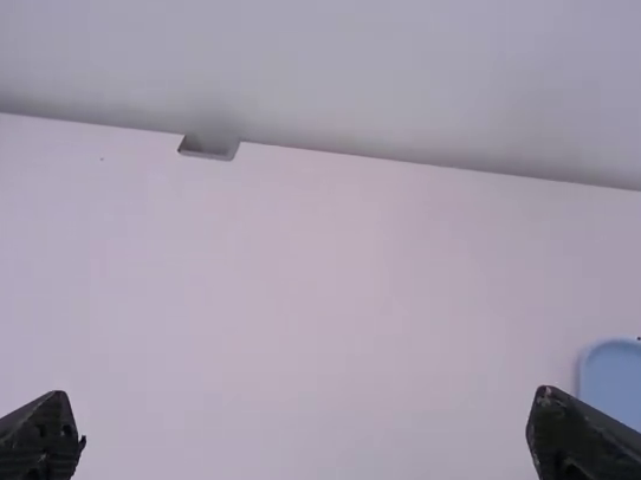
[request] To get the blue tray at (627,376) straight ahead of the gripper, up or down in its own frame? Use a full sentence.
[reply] To aim directly at the blue tray at (627,376), the end effector must shift, in its own frame, down.
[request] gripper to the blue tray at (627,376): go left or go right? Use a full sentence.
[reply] Compared with the jaws, the blue tray at (627,376) is off to the right.
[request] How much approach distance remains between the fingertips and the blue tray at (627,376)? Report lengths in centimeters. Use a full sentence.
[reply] The remaining forward travel before the fingers are even with the blue tray at (627,376) is 19.6 cm.
